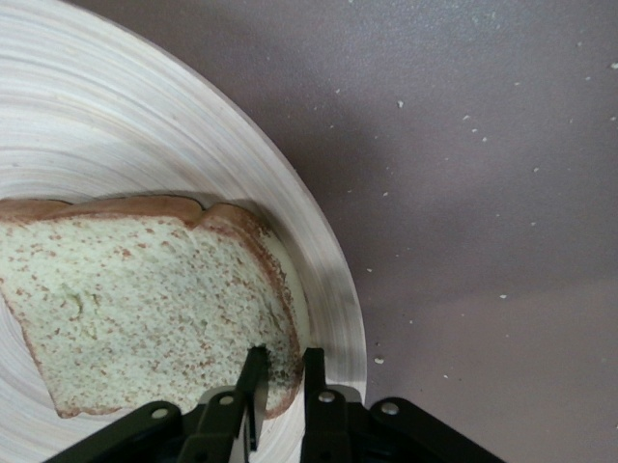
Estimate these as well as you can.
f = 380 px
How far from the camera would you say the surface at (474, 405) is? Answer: The surface at (474, 405) sits about 21 centimeters away.
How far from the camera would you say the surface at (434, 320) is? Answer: The surface at (434, 320) sits about 19 centimeters away.
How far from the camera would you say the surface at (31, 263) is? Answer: The surface at (31, 263) sits about 15 centimeters away.
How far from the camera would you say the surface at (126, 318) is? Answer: The surface at (126, 318) sits about 16 centimeters away.
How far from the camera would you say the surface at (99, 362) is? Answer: The surface at (99, 362) sits about 17 centimeters away.
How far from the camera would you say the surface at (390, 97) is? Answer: The surface at (390, 97) sits about 16 centimeters away.
